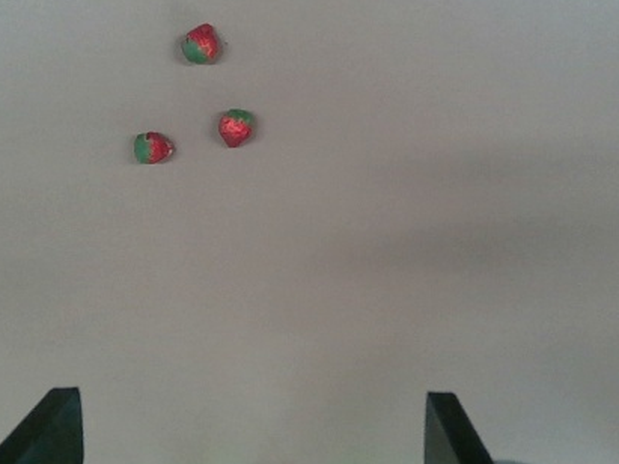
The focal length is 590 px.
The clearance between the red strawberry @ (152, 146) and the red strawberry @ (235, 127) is 0.049 metres.
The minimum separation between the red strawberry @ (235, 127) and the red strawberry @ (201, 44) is 0.048 metres.
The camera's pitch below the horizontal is 70 deg.
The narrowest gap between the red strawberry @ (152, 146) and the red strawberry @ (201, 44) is 0.077 metres.
